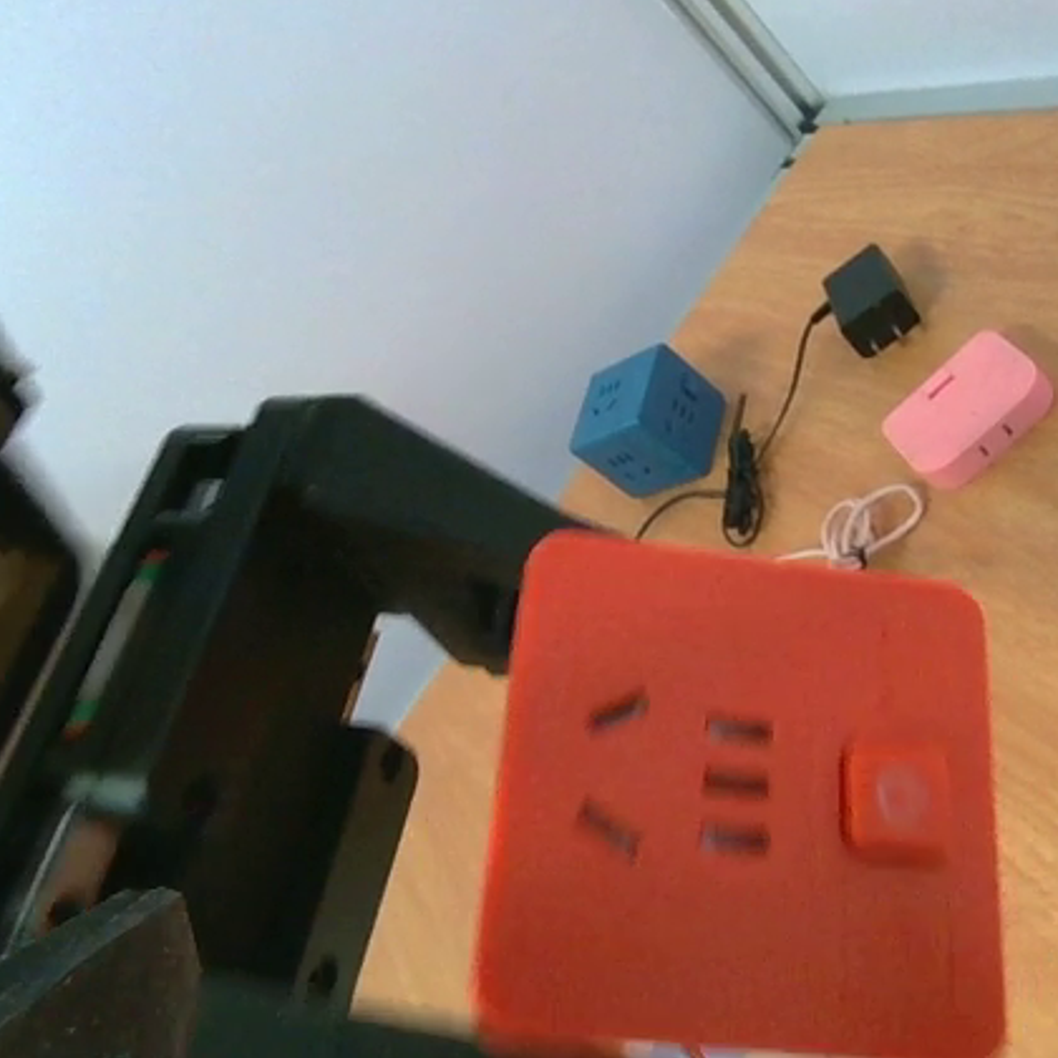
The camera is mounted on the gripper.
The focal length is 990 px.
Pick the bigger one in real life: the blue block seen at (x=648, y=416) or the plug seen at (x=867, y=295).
blue block

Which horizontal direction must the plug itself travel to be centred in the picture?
left

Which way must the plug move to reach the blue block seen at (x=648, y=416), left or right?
left

